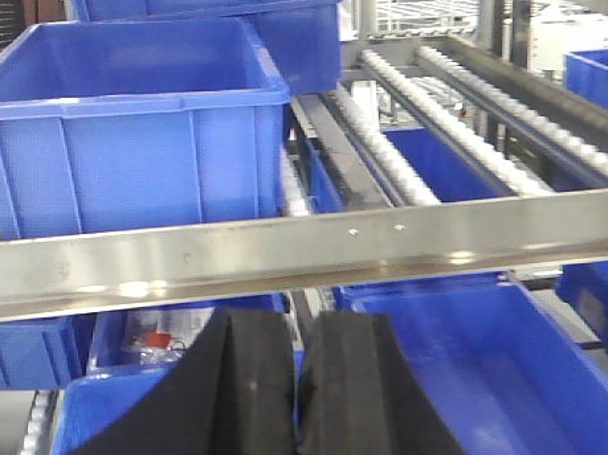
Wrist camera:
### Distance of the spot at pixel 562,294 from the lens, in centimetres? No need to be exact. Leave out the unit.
158

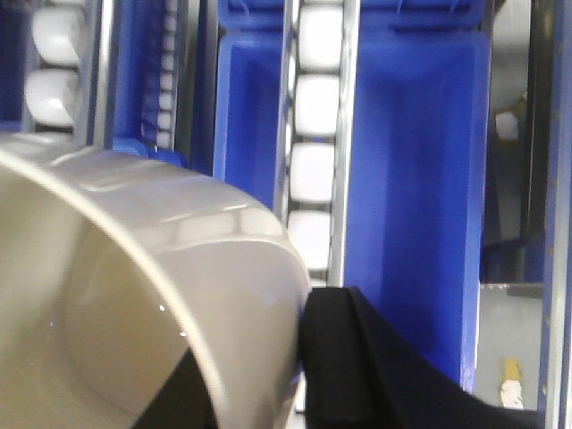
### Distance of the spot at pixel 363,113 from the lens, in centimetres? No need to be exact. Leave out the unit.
72

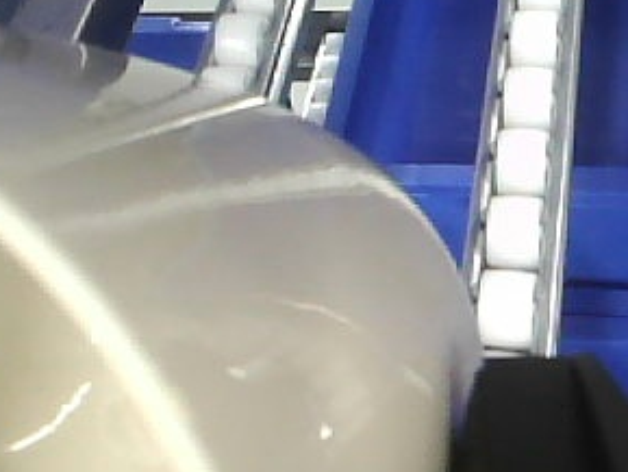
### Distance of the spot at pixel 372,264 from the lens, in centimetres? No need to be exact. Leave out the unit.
10

